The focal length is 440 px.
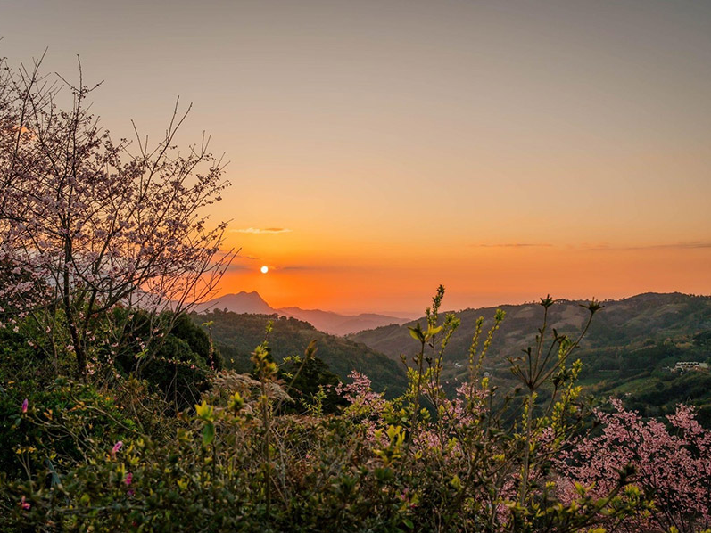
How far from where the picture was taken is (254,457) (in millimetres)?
2256

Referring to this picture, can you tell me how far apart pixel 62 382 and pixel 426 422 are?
104 inches

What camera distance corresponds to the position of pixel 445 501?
208 cm

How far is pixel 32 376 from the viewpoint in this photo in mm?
6370

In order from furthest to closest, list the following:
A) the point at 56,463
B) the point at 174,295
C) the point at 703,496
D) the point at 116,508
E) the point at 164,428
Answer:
the point at 703,496, the point at 174,295, the point at 164,428, the point at 56,463, the point at 116,508

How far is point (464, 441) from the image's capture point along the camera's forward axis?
2.38m

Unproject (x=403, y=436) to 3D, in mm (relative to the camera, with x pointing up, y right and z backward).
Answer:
(-756, 213, -1970)

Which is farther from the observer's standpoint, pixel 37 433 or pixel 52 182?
pixel 52 182

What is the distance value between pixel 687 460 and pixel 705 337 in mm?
49901

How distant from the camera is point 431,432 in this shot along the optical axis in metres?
3.56

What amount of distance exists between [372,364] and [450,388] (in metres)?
14.1

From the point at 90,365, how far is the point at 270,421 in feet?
19.7

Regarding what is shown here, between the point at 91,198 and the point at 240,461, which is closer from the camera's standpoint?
the point at 240,461

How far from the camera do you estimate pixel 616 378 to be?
42.4 metres

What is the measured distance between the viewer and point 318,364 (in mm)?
13125

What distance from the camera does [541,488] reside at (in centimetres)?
244

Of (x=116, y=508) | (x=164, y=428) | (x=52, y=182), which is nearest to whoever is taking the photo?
(x=116, y=508)

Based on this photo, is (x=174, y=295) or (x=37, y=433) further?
(x=174, y=295)

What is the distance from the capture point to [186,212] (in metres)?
7.10

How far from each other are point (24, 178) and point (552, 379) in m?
7.62

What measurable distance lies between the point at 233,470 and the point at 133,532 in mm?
451

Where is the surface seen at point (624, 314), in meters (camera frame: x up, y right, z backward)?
(-8.37, 46.89, -78.44)

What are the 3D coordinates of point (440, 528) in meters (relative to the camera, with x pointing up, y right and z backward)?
(-1.20, 0.38, -2.02)
